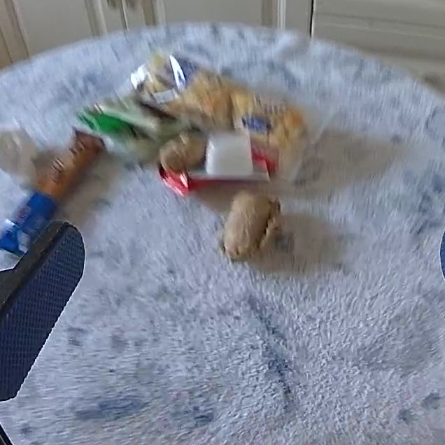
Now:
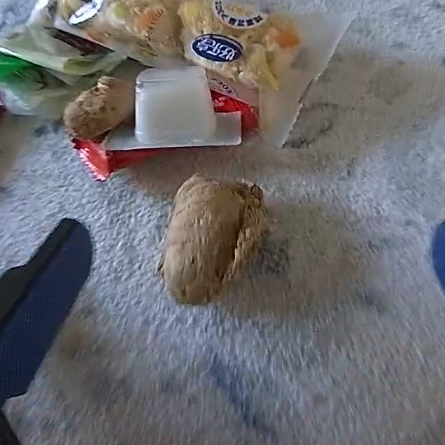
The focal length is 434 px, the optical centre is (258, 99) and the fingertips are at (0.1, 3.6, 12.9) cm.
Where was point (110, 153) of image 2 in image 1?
[188, 180]
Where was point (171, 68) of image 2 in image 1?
[226, 133]
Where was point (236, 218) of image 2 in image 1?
[267, 214]
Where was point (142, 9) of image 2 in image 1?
[210, 96]
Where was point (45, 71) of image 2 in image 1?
[136, 127]
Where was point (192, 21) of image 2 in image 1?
[240, 105]
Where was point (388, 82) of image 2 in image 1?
[356, 149]
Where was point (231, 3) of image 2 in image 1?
[264, 95]
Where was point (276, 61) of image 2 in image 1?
[290, 134]
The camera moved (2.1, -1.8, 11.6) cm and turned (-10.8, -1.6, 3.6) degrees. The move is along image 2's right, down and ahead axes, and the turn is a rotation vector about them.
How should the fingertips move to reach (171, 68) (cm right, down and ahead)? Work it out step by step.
Same point in image 1: (226, 133)
Lens distortion: small
Corrected for the turn = (226, 133) rotated by (10.8, 1.6, -3.6) degrees = (238, 53)
Disparity in x = 238 − 171 = 67 px
Pixels from centre = 238 − 258 = -20 px
Depth = (focal length × move right − pixels from centre × move ahead) ÷ disparity = (434 × 2.1 − (-20) × 11.6) ÷ 67 = (911.4 − (-232)) ÷ 67 = 1143.4 ÷ 67 = 17.1 cm
Right of the camera = (x − centre x) × depth ÷ focal length = (171 − 258) × 17.1 ÷ 434 = -3.4 cm
Down from the camera = (y − centre y) × depth ÷ focal length = (68 − 99) × 17.1 ÷ 434 = -1.2 cm
From the fingertips = (right, down, depth) − fingertips = (-3.4, -1.2, 17.1) − (0.1, 3.6, 12.9) = (-3.5, -4.8, 4.2) cm
Between the fingers? no
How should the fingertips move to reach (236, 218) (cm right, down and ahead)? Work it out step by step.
Same point in image 1: (267, 214)
Lens distortion: small
Corrected for the turn = (267, 214) rotated by (10.8, 1.6, -3.6) degrees = (283, 129)
Disparity in y = 129 − 218 = -89 px
Pixels from centre = 129 − 99 = 30 px
Depth = (focal length × move down − pixels from centre × move ahead) ÷ disparity = (434 × (-1.8) − 30 × 11.6) ÷ (-89) = (-781.2 − 348) ÷ (-89) = -1129.2 ÷ (-89) = 12.7 cm
Right of the camera = (x − centre x) × depth ÷ focal length = (236 − 258) × 12.7 ÷ 434 = -0.6 cm
Down from the camera = (y − centre y) × depth ÷ focal length = (218 − 99) × 12.7 ÷ 434 = 3.5 cm
From the fingertips = (right, down, depth) − fingertips = (-0.6, 3.5, 12.7) − (0.1, 3.6, 12.9) = (-0.7, -0.1, -0.2) cm
Between the fingers? yes
